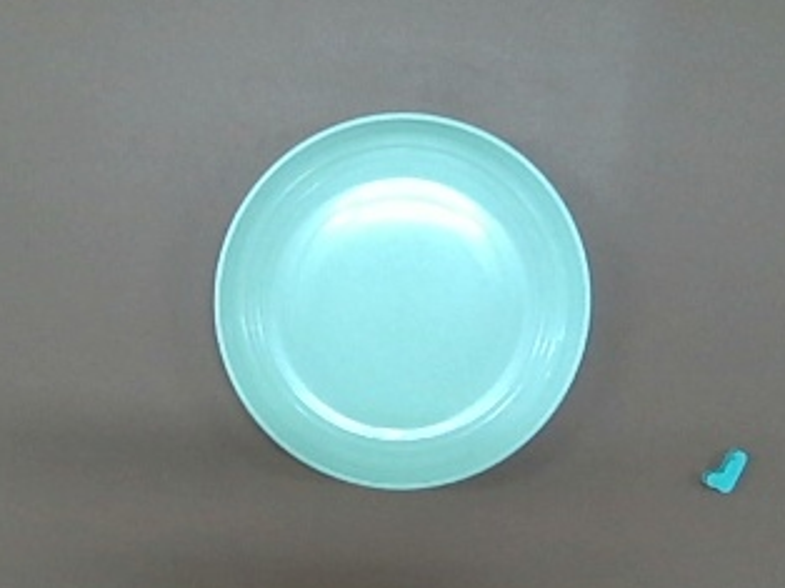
> How much is the width of the green plate @ column 403, row 281? Roughly is fine. Reply in plain English.
The span of the green plate @ column 403, row 281 from edge to edge is 197 millimeters.
> Tell me how far into the scene the green plate @ column 403, row 281 sits, measured from the camera. Roughly is fine. Reply in plain English.
The green plate @ column 403, row 281 appears at a camera distance of 526 millimeters.
